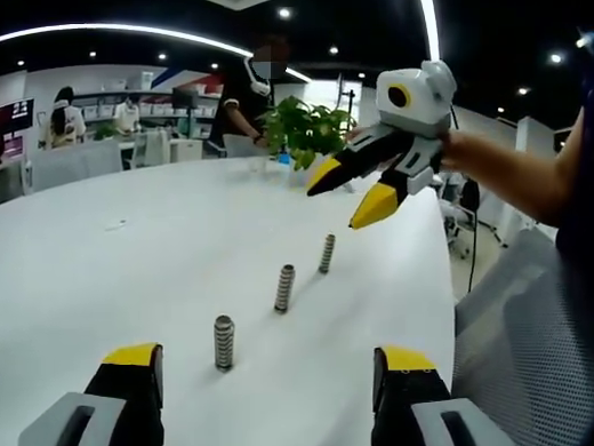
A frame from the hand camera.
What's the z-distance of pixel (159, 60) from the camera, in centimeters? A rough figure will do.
331cm
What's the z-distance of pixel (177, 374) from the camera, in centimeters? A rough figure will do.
15cm
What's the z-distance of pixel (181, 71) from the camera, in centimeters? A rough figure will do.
367cm
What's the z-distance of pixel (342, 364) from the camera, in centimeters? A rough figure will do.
20cm
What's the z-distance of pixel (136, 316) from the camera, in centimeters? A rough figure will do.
20cm
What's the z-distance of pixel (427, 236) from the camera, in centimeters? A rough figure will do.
59cm
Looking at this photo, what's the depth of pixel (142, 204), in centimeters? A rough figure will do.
51cm
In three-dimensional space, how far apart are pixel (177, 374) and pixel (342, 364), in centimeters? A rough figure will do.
15cm
